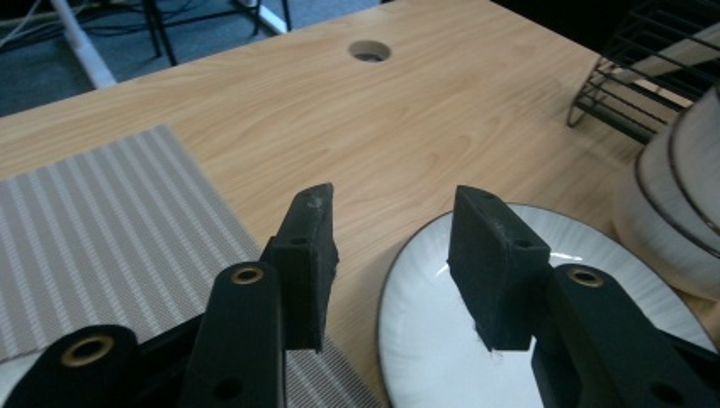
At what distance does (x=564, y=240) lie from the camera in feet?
0.787

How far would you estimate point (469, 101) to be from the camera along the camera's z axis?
1.242 ft

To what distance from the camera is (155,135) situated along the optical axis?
0.312 m

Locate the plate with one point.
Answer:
(442, 339)

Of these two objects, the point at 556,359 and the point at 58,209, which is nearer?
the point at 556,359

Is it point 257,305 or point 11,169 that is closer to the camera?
point 257,305

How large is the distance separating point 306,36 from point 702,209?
398mm

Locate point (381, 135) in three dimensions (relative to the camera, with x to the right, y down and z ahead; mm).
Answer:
(19, -63, 334)

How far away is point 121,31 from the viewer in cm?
154.6

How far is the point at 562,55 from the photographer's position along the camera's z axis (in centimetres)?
45.4

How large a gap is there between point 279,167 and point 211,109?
3.91 inches

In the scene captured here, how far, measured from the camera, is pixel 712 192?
7.43 inches

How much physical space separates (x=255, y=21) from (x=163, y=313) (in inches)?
64.82

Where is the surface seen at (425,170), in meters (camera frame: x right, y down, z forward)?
(0.055, -0.029, 0.311)

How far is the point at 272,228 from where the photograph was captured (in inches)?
10.29

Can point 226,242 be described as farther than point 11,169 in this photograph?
No

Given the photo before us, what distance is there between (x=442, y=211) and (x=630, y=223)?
12.1cm

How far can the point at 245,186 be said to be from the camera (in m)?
0.285
